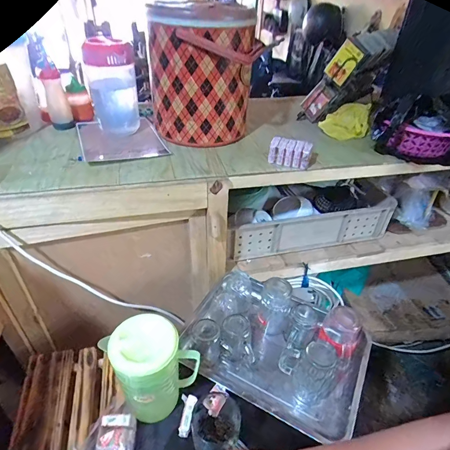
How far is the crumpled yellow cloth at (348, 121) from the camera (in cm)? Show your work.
Endpoints: (317, 124), (368, 124)
Physical span ≈ 15.8 cm
Span in pixels = 368 - 317 = 51 px
Focal length ≈ 330 px
Depth = focal length · physical span / span in pixels = 330 · 15.8 / 51 = 102.2 cm
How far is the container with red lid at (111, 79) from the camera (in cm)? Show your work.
Endpoints: (105, 36), (114, 133)
Physical span ≈ 27.2 cm
Span in pixels = √((114 - 105)² + (133 - 36)²) = 97 px
Depth = focal length · physical span / span in pixels = 330 · 27.2 / 97 = 92.5 cm
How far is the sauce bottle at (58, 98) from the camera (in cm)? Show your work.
Endpoints: (46, 67), (66, 129)
Physical span ≈ 18.7 cm
Span in pixels = √((66 - 46)² + (129 - 67)²) = 65 px
Depth = focal length · physical span / span in pixels = 330 · 18.7 / 65 = 94.9 cm
